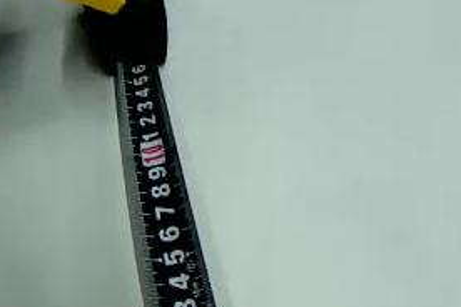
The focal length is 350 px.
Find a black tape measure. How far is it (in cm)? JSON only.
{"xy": [177, 296], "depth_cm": 12.2}
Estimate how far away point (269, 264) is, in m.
0.14
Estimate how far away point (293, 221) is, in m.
0.15
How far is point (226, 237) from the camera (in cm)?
14.8
